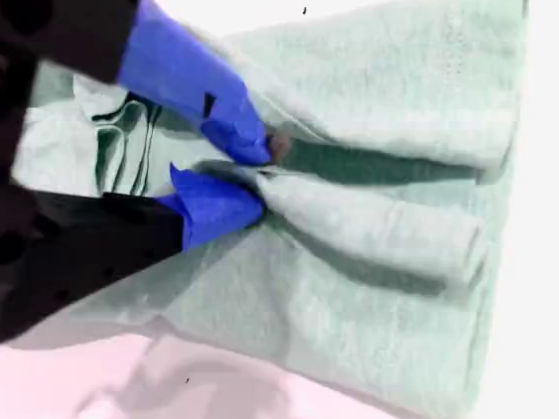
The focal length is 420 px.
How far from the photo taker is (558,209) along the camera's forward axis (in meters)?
0.126

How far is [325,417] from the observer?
0.453 feet

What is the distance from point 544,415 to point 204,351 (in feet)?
0.366

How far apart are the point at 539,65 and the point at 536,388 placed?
11.2 cm

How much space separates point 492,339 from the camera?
0.391ft

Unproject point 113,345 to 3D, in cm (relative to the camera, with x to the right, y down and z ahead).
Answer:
(-7.0, 6.3, 18.7)

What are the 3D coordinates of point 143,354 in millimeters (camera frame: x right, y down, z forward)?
(-55, 65, 179)

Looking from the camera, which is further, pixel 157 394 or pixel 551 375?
pixel 157 394

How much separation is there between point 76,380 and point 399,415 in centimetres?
13.8

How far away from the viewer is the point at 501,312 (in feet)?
0.403

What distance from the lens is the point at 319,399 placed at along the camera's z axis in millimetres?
140

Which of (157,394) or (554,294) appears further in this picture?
(157,394)

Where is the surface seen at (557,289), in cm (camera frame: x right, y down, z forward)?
(7.8, 2.5, 12.0)

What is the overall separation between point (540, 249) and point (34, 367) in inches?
8.46

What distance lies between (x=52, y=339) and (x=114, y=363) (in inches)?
1.66

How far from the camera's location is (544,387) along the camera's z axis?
0.115 meters

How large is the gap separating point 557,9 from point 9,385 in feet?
0.927

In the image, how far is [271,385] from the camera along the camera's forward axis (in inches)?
5.89

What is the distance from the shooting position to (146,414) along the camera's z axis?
170 mm

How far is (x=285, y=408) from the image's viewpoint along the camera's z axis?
145 mm

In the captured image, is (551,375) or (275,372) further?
(275,372)
